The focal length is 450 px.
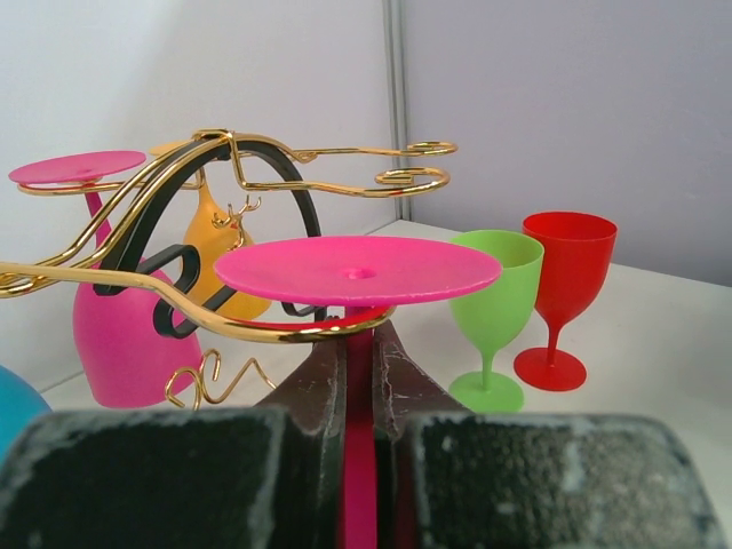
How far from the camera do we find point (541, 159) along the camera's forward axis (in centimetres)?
76.9

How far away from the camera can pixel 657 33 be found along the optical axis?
1.973 ft

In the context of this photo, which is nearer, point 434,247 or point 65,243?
point 434,247

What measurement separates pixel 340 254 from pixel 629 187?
2.323ft

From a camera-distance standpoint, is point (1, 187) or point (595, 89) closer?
point (1, 187)

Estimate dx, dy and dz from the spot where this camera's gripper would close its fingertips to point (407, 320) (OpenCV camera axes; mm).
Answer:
(54, 43, 454)

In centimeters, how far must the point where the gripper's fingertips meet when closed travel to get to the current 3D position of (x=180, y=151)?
13.7

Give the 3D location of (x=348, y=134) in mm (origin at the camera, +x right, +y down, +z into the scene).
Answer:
(-40, -264, 834)

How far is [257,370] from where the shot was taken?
52.5cm

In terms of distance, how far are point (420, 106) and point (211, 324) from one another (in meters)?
0.867

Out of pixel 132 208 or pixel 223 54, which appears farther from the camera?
pixel 223 54

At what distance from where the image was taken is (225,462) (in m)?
0.033

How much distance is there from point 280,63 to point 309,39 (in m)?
0.072

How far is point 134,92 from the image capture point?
1.783 feet

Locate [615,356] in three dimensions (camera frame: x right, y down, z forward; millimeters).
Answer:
(278, 91, 498)

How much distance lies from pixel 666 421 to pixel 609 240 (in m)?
0.402

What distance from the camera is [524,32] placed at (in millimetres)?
710

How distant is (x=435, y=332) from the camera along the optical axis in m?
0.574

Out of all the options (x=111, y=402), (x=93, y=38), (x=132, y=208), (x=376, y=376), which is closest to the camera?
(x=376, y=376)

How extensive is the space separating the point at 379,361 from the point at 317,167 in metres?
0.729

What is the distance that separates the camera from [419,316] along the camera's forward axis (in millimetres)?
612

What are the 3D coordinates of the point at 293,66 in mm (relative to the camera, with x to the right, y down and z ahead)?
(-121, -333, 707)

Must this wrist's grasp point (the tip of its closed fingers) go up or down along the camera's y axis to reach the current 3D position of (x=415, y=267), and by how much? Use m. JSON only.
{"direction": "up", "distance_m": 0.021}

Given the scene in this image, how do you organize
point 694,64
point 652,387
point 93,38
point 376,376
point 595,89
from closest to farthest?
1. point 376,376
2. point 652,387
3. point 93,38
4. point 694,64
5. point 595,89

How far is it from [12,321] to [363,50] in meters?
0.685

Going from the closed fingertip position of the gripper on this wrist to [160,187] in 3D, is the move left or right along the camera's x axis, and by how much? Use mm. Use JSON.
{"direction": "left", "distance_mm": 90}

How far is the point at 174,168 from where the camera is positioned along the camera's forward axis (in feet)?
0.673
